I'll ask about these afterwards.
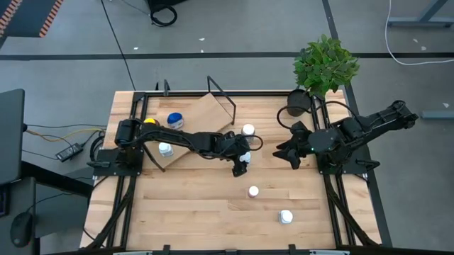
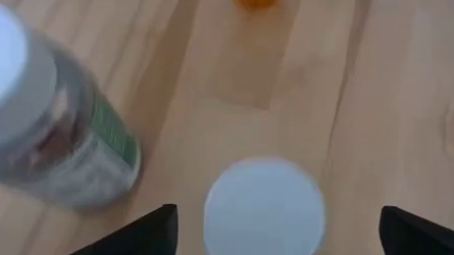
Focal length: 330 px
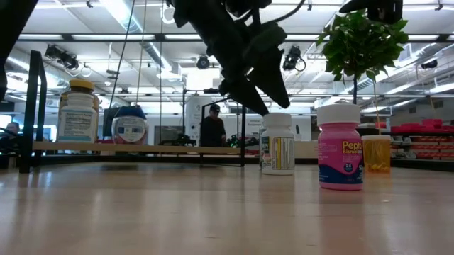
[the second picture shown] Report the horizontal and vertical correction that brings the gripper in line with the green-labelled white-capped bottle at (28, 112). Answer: Left by 8.8 cm, then up by 3.4 cm
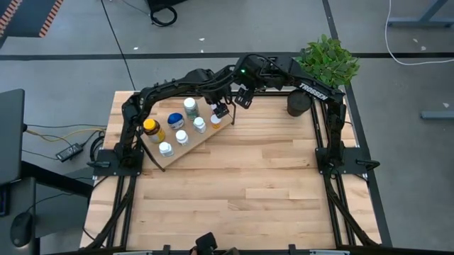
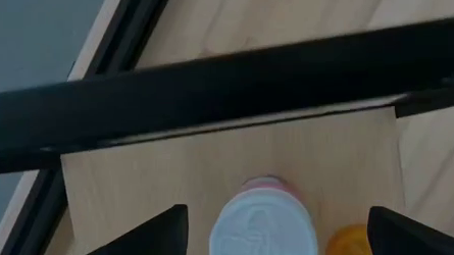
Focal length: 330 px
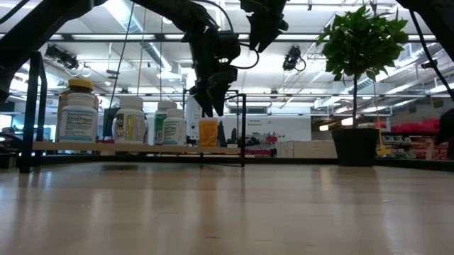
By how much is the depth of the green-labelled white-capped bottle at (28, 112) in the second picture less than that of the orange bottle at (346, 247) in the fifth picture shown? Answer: 5.8 cm
